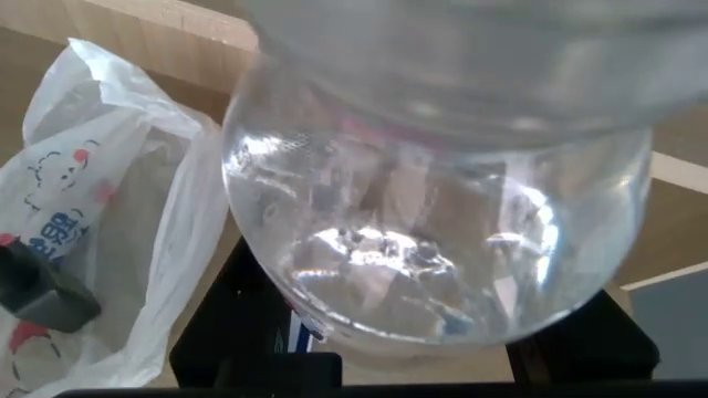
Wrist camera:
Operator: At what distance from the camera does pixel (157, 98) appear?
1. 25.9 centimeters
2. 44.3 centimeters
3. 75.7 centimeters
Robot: 2. 44.3 centimeters
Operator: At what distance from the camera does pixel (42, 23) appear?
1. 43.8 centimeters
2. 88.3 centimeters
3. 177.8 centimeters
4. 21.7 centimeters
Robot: 1. 43.8 centimeters
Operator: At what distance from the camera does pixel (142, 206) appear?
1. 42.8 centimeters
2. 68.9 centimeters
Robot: 1. 42.8 centimeters
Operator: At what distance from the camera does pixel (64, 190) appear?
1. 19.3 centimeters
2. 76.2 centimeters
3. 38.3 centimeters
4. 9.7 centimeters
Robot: 3. 38.3 centimeters
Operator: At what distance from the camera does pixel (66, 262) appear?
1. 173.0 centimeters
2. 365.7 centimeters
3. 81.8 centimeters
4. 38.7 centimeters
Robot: 4. 38.7 centimeters
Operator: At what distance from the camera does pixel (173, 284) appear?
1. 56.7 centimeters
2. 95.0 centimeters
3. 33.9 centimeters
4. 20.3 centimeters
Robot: 3. 33.9 centimeters
